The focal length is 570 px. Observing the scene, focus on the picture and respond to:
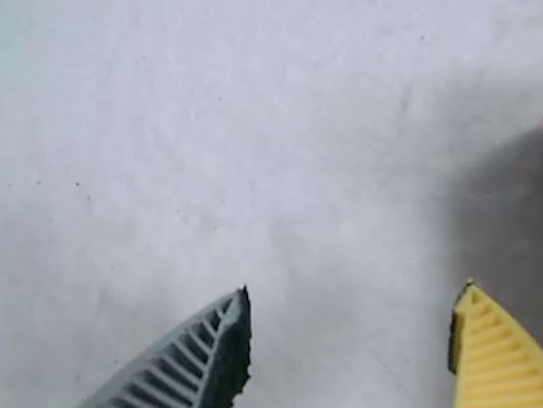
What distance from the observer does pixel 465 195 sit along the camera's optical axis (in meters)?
0.192

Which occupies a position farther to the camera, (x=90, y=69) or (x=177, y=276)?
(x=90, y=69)

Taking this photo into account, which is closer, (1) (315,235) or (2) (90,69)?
(1) (315,235)

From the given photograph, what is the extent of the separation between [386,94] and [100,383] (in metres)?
0.142

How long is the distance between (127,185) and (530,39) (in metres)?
0.163

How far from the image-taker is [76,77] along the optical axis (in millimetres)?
246

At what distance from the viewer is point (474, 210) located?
0.189m

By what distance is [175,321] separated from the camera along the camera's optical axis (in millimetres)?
189

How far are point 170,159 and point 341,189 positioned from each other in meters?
0.067

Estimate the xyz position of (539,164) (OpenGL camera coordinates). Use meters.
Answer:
(0.091, 0.014, -0.192)

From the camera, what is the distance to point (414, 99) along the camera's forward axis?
0.696ft

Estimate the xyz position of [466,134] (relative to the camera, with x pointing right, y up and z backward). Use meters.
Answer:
(0.070, 0.025, -0.202)

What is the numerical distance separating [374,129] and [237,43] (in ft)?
0.238

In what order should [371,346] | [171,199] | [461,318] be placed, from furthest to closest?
[171,199], [371,346], [461,318]

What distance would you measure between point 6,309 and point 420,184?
0.490ft

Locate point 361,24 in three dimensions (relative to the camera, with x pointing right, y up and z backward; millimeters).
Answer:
(37, 74, -233)

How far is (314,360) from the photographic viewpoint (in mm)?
176

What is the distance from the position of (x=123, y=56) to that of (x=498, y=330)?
0.196 meters

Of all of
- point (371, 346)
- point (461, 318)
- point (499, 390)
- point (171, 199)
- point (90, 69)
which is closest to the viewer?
point (499, 390)

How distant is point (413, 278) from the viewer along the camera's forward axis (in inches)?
7.17

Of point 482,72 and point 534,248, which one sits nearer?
point 534,248

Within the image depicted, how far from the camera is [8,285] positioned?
20.6cm

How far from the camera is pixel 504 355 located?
0.100 meters
